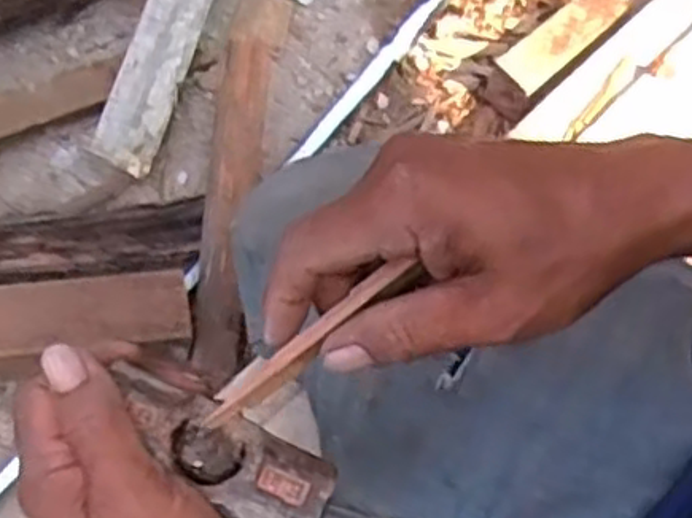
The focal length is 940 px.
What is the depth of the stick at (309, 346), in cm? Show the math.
Endpoints: (201, 425), (416, 258)
Actual span ≈ 9.8 cm
Span in pixels = sqrt((416 - 201)^2 + (425 - 258)^2) = 272 px
Depth = focal length * actual span / span in pixels = 940 * 9.8 / 272 = 33.9 cm
